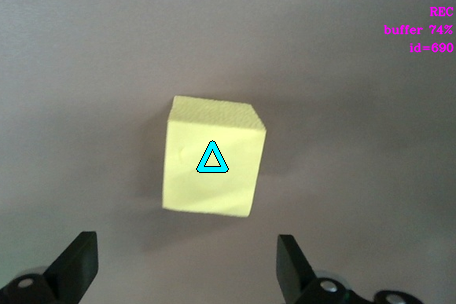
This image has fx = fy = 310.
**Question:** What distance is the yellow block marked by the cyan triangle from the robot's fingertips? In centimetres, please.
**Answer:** Approx. 5 cm.

